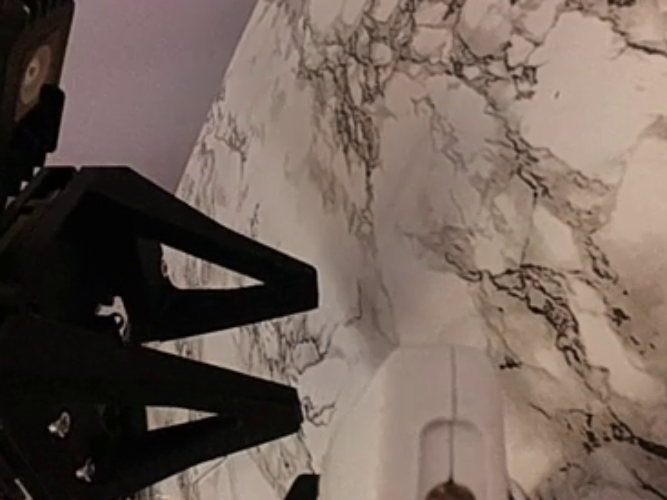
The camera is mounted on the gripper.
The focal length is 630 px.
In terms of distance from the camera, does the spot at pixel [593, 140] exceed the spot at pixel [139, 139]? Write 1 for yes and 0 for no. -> 0
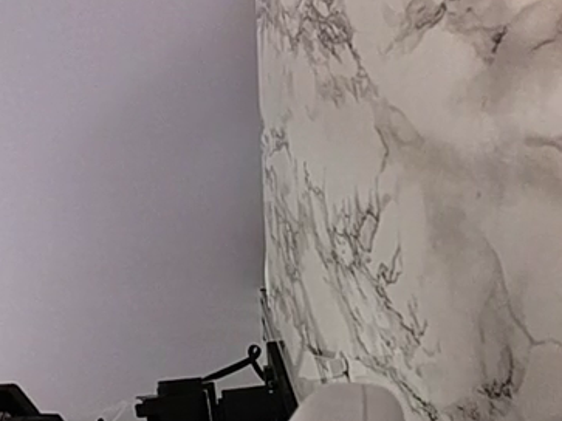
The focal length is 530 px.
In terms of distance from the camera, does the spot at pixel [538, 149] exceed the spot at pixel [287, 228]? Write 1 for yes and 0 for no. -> 0
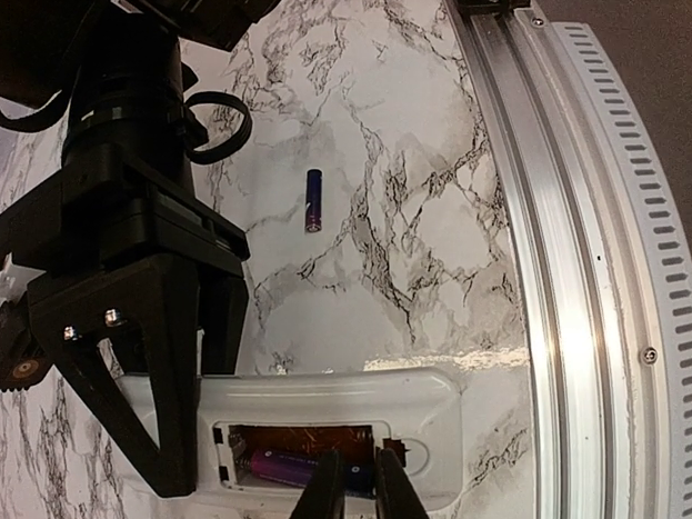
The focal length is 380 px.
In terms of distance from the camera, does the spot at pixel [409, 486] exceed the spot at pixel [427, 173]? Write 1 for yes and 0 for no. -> 0
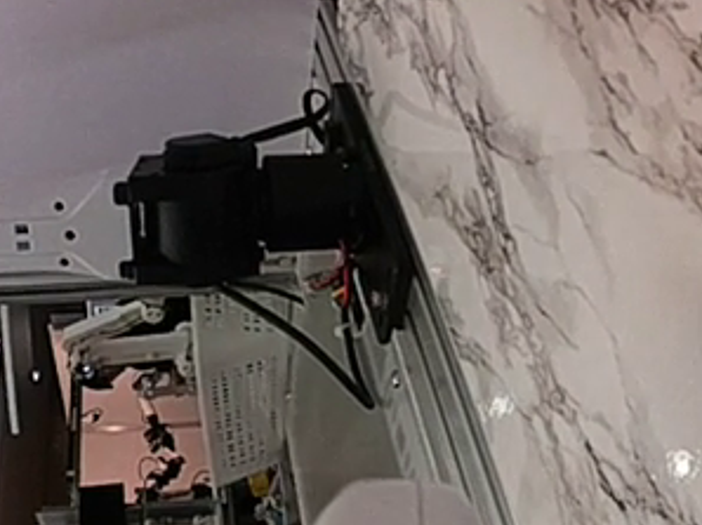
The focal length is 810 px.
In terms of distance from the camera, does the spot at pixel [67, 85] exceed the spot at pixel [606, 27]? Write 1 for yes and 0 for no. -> 1
